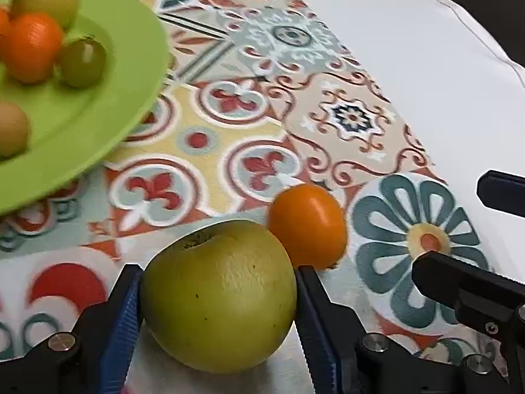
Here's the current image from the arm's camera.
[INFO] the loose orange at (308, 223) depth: 13 centimeters.
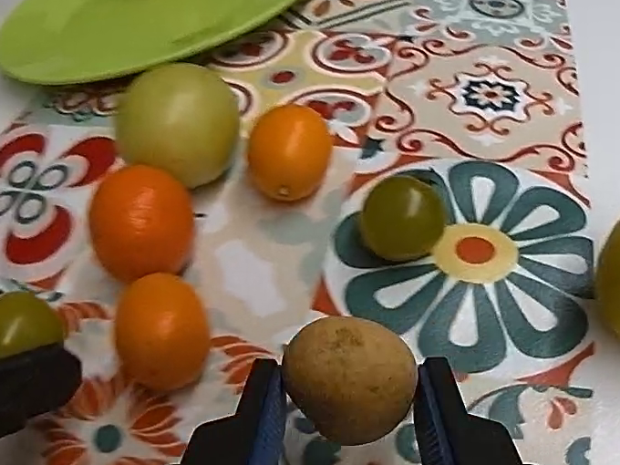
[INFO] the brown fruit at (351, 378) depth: 10 centimeters.
